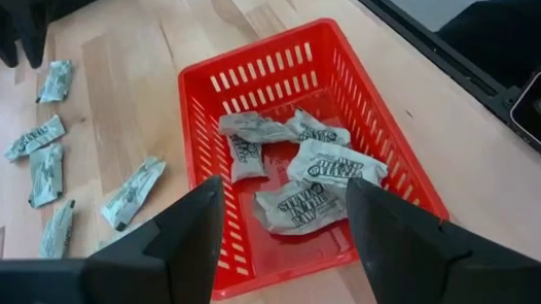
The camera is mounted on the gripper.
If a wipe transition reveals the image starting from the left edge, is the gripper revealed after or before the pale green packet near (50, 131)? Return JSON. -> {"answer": "after"}
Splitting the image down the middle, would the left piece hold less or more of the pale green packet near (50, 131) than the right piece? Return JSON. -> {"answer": "more"}
